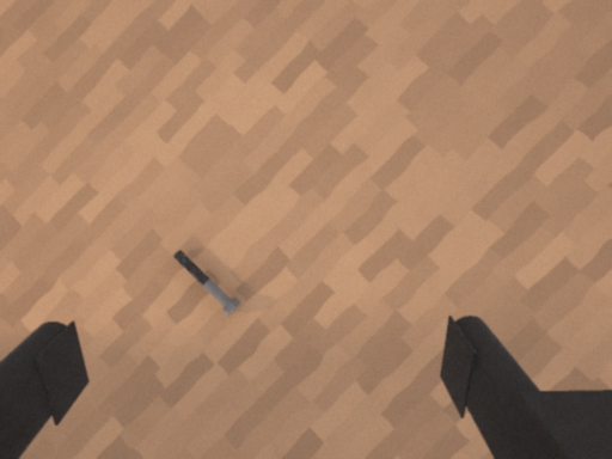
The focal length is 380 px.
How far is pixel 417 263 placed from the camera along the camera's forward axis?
17.4cm

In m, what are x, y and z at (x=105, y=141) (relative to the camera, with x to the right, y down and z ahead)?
(-0.103, -0.045, 0.195)

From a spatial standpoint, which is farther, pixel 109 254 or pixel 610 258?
pixel 109 254

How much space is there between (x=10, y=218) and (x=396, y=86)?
20.8 cm

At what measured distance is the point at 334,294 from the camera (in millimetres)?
177

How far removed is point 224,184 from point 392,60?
101 millimetres

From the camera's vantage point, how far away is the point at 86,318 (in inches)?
7.44

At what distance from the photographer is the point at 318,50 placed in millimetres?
187

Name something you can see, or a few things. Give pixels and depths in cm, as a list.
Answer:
- bolt (208, 283): 17.7 cm

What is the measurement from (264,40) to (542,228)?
0.523 ft

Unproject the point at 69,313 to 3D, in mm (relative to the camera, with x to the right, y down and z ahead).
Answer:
(-119, 42, 190)

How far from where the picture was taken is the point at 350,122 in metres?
0.182

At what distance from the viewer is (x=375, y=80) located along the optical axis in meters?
0.182

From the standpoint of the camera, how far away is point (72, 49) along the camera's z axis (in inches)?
7.90

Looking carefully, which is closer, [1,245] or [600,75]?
[600,75]

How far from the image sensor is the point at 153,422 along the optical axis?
7.15 inches

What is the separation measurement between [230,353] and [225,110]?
11.9cm
